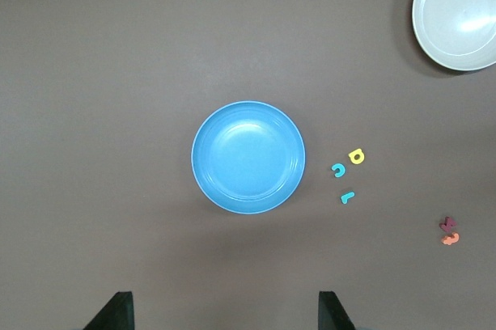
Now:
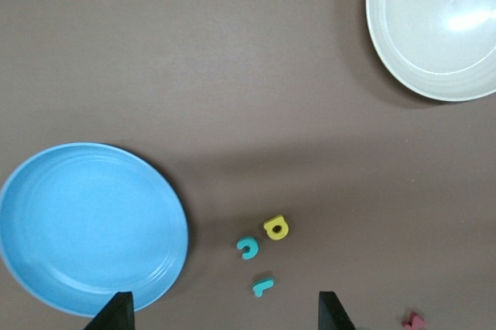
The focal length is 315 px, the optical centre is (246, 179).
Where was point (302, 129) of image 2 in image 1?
[372, 92]
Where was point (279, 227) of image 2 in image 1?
[358, 155]
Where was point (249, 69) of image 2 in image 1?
[341, 57]
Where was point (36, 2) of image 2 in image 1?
[220, 22]
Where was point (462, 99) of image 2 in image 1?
[472, 69]
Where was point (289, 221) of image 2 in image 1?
[364, 152]
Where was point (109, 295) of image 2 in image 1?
[250, 201]
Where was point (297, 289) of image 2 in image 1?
[369, 198]
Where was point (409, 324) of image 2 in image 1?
[445, 225]
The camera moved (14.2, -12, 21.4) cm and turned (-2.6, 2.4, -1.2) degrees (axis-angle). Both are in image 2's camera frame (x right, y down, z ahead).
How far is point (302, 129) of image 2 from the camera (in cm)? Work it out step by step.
In image 1: (372, 92)
Lens distortion: small
Without the rotation = (372, 92) rotated by (2.6, -2.4, 1.2) degrees = (360, 80)
Parallax in x = 360 − 302 = 58 px
Pixels from centre = 360 − 246 = 114 px
Depth = (focal length × move right − pixels from centre × move ahead) ÷ parallax = (315 × 14.2 − 114 × 21.4) ÷ 58 = (4473 − 2439.6) ÷ 58 = 2033.4 ÷ 58 = 35.1 cm
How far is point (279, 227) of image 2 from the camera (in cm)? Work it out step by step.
In image 1: (358, 155)
Lens distortion: small
Without the rotation = (358, 155) rotated by (2.6, -2.4, 1.2) degrees = (344, 143)
Parallax in y = 143 − 227 = -84 px
Pixels from centre = 143 − 179 = -36 px
Depth = (focal length × move down − pixels from centre × move ahead) ÷ parallax = (315 × (-12) − (-36) × 21.4) ÷ (-84) = (-3780 − (-770.4)) ÷ (-84) = -3009.6 ÷ (-84) = 35.8 cm
